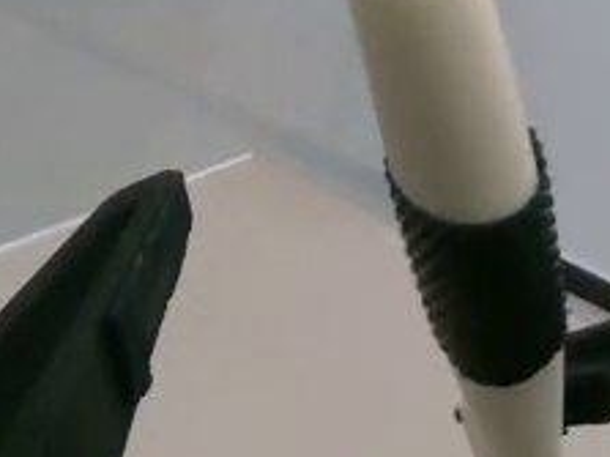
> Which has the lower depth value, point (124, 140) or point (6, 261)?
It's point (6, 261).
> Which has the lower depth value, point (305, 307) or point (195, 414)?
It's point (195, 414).
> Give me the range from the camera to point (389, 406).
About 69.8 centimeters from the camera.
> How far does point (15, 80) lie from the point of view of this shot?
The camera is 72.6 centimeters from point (15, 80).
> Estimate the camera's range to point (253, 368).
Estimated at 69.9 centimeters.
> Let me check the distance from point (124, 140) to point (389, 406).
My estimate is 36.4 centimeters.
